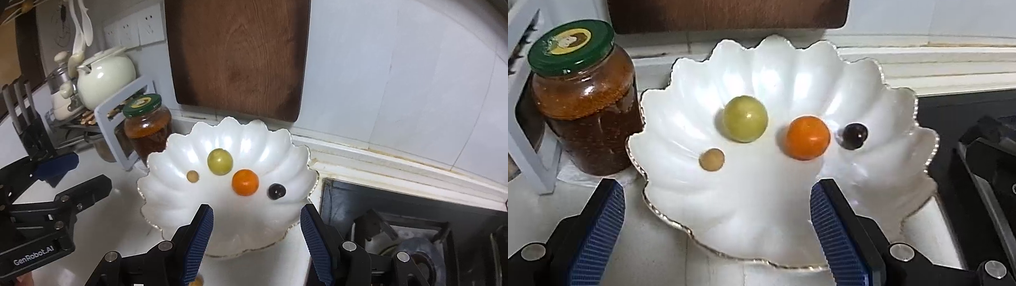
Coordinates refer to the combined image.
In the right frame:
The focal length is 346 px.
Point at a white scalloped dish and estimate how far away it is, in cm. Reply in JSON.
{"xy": [766, 219], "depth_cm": 29.6}
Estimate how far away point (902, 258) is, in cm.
7.0
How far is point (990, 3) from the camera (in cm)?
38.1
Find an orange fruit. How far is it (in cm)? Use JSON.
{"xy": [807, 137], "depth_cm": 32.8}
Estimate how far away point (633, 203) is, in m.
0.324
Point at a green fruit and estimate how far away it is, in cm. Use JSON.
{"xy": [745, 118], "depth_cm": 34.8}
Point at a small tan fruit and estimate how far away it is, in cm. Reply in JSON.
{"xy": [712, 160], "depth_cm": 34.3}
